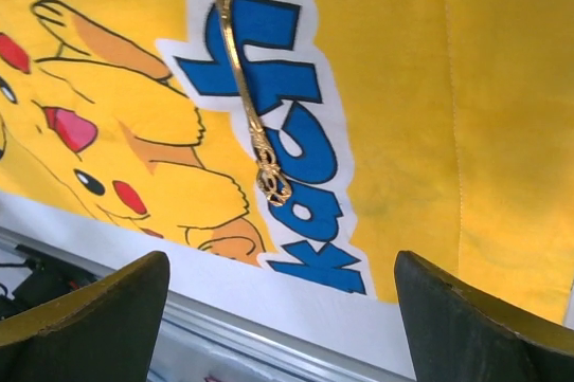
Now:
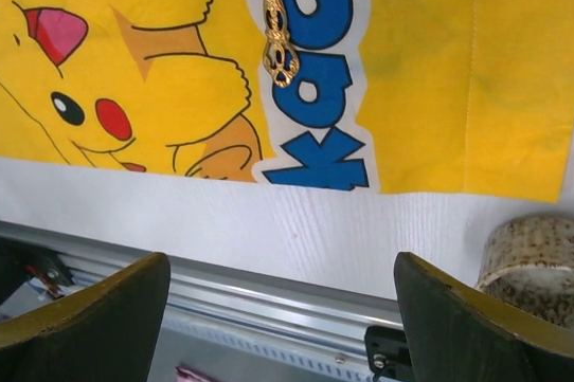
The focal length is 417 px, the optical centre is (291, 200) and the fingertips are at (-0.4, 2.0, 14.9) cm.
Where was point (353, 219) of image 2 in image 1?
[353, 314]
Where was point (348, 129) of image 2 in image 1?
[343, 247]
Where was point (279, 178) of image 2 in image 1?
[282, 268]
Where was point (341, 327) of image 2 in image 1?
out of view
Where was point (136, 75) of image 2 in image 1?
[144, 171]
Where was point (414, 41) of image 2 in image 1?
[400, 196]
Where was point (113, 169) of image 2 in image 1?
[134, 231]
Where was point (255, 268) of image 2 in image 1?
[268, 325]
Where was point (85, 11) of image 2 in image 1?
[93, 118]
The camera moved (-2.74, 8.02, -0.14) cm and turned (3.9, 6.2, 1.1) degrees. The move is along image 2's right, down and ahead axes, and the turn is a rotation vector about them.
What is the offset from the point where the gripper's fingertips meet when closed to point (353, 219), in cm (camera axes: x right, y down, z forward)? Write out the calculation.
In image 1: (353, 314)
Lens distortion: small
Without the rotation = (353, 314) rotated by (-3.9, -6.2, -1.1) degrees = (311, 343)
Parallax in y = 343 - 219 = 124 px
Pixels from centre = 343 - 200 = 143 px
Depth = (focal length * move down - pixels from centre * move ahead) / parallax = (417 * 8.02 - 143 * (-0.14)) / 124 = (3344.34 - (-20.02)) / 124 = 3364.36 / 124 = 27.1 cm
Right of the camera = (x - centre x) * depth / focal length = (353 - 291) * 27.1 / 417 = 4.0 cm
Down from the camera = (y - centre y) * depth / focal length = (219 - 200) * 27.1 / 417 = 1.2 cm
From the fingertips = (right, down, depth) - fingertips = (4.0, 1.2, 27.1) - (-0.4, 2.0, 14.9) = (4.4, -0.8, 12.2) cm
Between the fingers? no
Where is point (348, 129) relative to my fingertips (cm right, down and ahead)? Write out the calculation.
In image 1: (343, 247)
Lens distortion: small
Without the rotation = (343, 247) rotated by (-3.9, -6.2, -1.1) degrees = (299, 275)
Parallax in y = 275 - 129 = 146 px
Pixels from centre = 275 - 200 = 75 px
Depth = (focal length * move down - pixels from centre * move ahead) / parallax = (417 * 8.02 - 75 * (-0.14)) / 146 = (3344.34 - (-10.5)) / 146 = 3354.84 / 146 = 23.0 cm
Right of the camera = (x - centre x) * depth / focal length = (348 - 291) * 23.0 / 417 = 3.1 cm
Down from the camera = (y - centre y) * depth / focal length = (129 - 200) * 23.0 / 417 = -3.9 cm
From the fingertips = (right, down, depth) - fingertips = (3.1, -3.9, 23.0) - (-0.4, 2.0, 14.9) = (3.5, -5.9, 8.1) cm
Between the fingers? no
